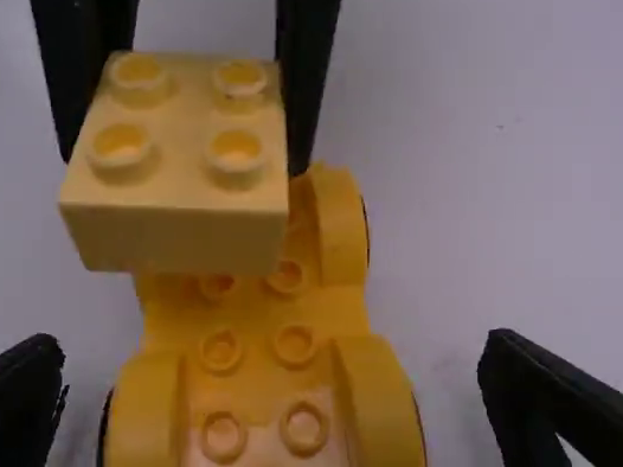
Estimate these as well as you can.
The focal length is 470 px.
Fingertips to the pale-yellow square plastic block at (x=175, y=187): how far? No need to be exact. 5cm
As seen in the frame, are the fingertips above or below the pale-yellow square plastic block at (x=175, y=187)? below
